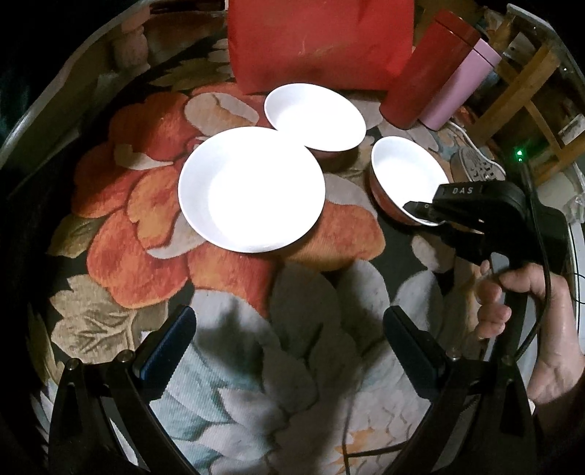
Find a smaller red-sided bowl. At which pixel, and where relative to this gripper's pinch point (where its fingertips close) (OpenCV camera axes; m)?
(406, 175), offset (0.137, -0.116, 0.105)

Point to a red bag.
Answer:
(318, 40)

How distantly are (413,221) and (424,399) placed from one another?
207 mm

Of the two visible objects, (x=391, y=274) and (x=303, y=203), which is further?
(x=391, y=274)

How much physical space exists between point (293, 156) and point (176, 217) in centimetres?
12.2

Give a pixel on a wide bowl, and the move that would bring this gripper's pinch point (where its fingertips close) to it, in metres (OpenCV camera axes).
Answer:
(314, 116), offset (0.028, -0.184, 0.103)

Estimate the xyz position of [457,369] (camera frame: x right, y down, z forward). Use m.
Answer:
(0.059, 0.045, 0.054)

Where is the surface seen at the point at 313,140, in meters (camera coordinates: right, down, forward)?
(0.025, -0.119, 0.240)

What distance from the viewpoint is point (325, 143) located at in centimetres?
23.7

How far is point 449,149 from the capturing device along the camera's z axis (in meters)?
0.319

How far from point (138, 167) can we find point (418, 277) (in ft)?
1.107

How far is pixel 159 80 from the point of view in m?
0.243

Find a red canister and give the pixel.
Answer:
[428, 69]

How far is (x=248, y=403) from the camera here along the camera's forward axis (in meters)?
0.157

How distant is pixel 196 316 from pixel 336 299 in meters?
0.125

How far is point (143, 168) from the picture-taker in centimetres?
20.1

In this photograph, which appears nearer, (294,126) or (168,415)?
(168,415)

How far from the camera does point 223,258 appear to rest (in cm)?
19.1

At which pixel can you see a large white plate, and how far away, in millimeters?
[251, 189], 198 millimeters

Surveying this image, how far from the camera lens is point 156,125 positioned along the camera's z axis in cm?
21.9

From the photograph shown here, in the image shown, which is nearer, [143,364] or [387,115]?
[143,364]

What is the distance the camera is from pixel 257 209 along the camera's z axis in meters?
0.196
